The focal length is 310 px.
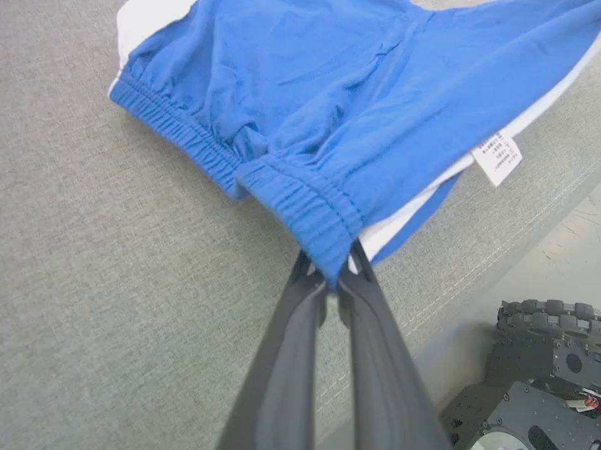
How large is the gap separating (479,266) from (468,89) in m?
0.138

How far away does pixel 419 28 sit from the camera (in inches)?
8.91

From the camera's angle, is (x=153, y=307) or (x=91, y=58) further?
(x=91, y=58)

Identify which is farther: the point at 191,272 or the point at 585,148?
the point at 585,148

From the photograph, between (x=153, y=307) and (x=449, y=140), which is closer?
(x=449, y=140)

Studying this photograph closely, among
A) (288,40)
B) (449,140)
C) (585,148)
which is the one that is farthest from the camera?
(585,148)

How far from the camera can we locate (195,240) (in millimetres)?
176

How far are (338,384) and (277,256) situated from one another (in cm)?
8.2

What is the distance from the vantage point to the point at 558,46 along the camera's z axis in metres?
0.149

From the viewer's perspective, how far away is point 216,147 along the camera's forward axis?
16.6cm

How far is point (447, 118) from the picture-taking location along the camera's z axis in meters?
0.124

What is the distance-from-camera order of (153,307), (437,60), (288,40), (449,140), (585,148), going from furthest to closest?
(585,148) > (288,40) > (437,60) > (153,307) > (449,140)

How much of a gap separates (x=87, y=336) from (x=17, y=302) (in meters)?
0.038

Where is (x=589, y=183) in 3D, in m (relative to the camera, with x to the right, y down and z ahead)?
(0.276, -0.039, 0.266)

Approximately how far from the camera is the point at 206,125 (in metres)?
0.171

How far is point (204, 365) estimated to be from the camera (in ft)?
0.536

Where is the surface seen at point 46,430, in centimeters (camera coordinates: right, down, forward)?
(-11.7, 9.5, 14.3)

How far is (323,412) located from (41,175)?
0.206 m

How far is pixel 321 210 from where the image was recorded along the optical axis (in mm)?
92

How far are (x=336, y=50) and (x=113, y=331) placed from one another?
0.227 m

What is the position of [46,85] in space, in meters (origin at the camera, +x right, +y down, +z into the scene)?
(-0.159, -0.088, 0.191)

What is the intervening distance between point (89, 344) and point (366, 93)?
0.679 feet

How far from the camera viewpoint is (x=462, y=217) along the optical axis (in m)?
0.220
